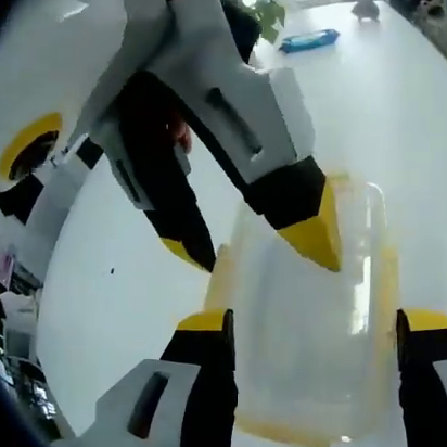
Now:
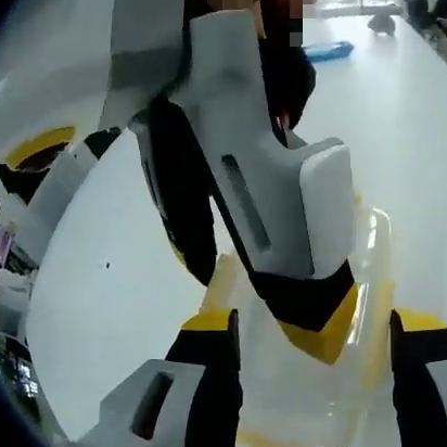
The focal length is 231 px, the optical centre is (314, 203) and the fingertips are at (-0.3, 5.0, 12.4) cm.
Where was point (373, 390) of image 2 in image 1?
[384, 378]
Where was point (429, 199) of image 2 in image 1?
[423, 179]
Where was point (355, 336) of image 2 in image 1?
[361, 324]
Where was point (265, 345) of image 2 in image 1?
[272, 333]
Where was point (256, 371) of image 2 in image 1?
[265, 360]
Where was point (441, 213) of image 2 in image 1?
[436, 193]
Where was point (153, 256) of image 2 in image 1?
[155, 257]
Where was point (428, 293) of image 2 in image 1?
[429, 283]
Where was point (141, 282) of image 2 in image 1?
[146, 284]
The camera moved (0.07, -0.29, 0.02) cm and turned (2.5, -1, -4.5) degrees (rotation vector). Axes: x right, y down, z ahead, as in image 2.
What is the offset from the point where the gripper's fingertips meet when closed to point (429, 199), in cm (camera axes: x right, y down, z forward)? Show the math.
Match in image 1: (423, 179)
Lens distortion: too large to triangulate
Depth by eye ≈ 23.5 cm
Right of the camera ≈ 12.8 cm
Down from the camera ≈ -0.4 cm
Offset = (right, down, depth) - fingertips = (12.8, -0.4, 23.5) - (-0.3, 5.0, 12.4) = (13.1, -5.4, 11.1) cm
Would the fingertips close on that exact spot? no
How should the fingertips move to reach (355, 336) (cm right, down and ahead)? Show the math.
Match in image 1: (361, 324)
Lens distortion: too large to triangulate
Depth by eye ≈ 16.7 cm
Right of the camera ≈ 3.4 cm
Down from the camera ≈ 11.2 cm
Offset = (right, down, depth) - fingertips = (3.4, 11.2, 16.7) - (-0.3, 5.0, 12.4) = (3.7, 6.2, 4.3) cm
Would the fingertips close on that exact spot? no
